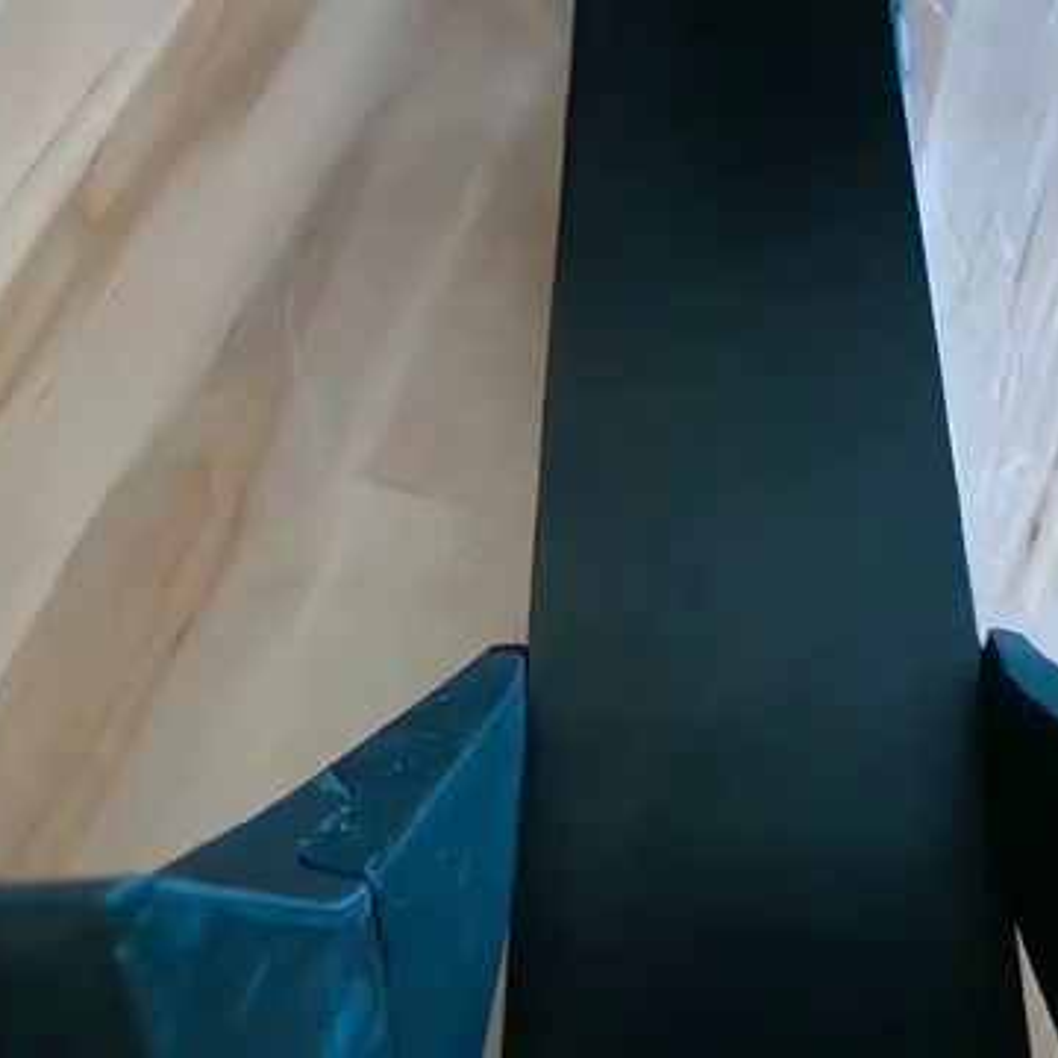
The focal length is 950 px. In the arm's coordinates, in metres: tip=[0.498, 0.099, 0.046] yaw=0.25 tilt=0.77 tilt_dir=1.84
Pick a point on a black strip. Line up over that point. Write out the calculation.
Black strip: at (759, 912)
Going straight down, the gripper lands at: (756, 692)
Offset right in the image: about -0.002 m
Offset up in the image: about -0.024 m
Image right, in the arm's axes = (cos(yaw), sin(yaw)) = (cos(0.25), sin(0.25)) = (0.969, 0.247)
Image up, in the arm's axes = (-sin(yaw), cos(yaw)) = (-0.247, 0.969)
Move = offset right * image right + offset up * image up = -0.002 * (0.969, 0.247) + (-0.024) * (-0.247, 0.969) = (0.004, -0.024) m
New position = tip + move = (0.498, 0.099) + (0.004, -0.024) = (0.502, 0.075) m
Distance to move = sqrt(0.004^2 + (-0.024)^2) = 0.024 m
Lined up already (within 0.02 m)? 0.024 >= 0.02, so no
